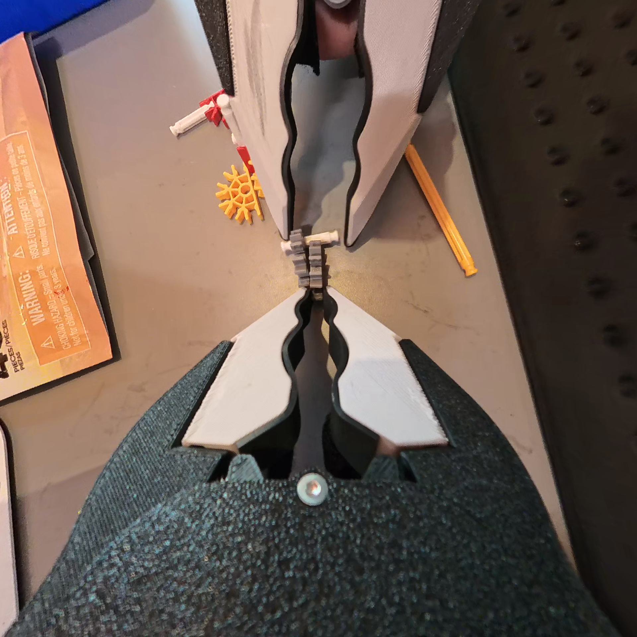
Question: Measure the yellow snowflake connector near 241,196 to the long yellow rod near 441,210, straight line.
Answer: Roughly 115 mm

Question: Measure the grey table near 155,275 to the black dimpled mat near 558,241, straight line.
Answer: Roughly 219 mm

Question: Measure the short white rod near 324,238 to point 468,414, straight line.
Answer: Roughly 113 mm

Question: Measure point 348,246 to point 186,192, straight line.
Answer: Roughly 113 mm

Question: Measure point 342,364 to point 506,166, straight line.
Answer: Roughly 132 mm

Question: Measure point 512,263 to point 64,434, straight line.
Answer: Roughly 273 mm

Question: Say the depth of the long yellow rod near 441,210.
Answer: Roughly 146 mm

